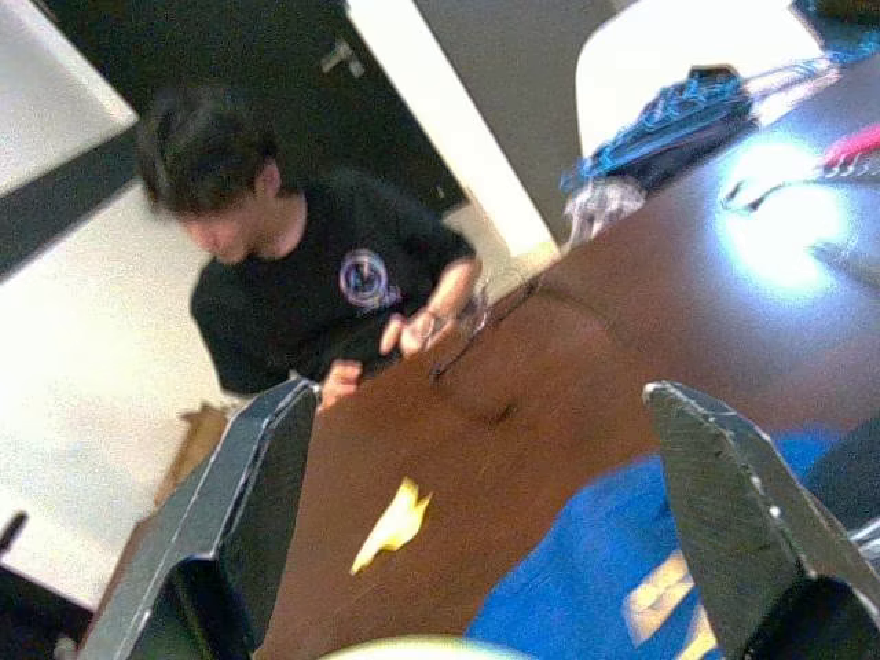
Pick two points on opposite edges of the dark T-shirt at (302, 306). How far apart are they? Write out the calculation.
Real size ≈ 43.6 cm
Opposite edges: (217, 373), (425, 210)
Size in the image = √((425 - 217)² + (373 - 210)²) = 264 px
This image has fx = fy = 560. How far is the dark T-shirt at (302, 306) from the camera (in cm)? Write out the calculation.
Distance from the camera = focal length · real size / size in the image = 560 · 43.6 / 264 = 92.5 cm
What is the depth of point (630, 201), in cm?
69.4
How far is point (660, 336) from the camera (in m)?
0.37
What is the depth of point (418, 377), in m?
0.51
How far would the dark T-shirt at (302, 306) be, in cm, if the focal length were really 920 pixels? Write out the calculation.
Distance from the camera = focal length · real size / size in the image = 920 · 43.6 / 264 = 151.9 cm
